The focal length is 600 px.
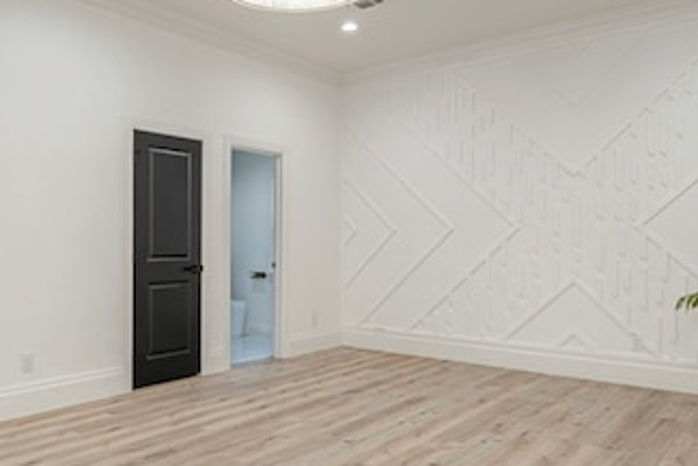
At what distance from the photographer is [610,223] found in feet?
18.6

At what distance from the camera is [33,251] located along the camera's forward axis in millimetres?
4064

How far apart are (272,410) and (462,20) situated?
379 cm

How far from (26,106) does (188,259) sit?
1.87 m

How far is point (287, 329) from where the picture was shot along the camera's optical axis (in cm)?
641

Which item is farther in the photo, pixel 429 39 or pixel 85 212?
pixel 429 39

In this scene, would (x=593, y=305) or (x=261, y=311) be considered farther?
(x=261, y=311)

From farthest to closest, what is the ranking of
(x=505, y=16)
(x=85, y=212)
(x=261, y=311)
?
1. (x=261, y=311)
2. (x=505, y=16)
3. (x=85, y=212)

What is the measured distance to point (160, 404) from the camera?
172 inches

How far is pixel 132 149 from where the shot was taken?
476cm

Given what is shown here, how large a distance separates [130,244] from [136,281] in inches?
12.1

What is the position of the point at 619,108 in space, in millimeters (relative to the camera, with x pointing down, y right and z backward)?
(-1074, 2299, -5660)

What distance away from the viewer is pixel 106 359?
456cm

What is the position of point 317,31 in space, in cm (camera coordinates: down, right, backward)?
(-190, -33, -574)

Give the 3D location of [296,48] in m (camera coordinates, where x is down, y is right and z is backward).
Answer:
(-1.88, -0.58, -6.20)

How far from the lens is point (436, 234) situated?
6549mm

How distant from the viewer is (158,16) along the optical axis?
4.98 m

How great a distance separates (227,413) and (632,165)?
4.01 m

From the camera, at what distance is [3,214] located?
3881 mm

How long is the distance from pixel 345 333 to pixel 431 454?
3659 mm

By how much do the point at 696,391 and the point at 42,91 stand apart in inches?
221

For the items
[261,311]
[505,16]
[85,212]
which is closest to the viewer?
[85,212]

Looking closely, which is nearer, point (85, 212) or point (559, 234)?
point (85, 212)
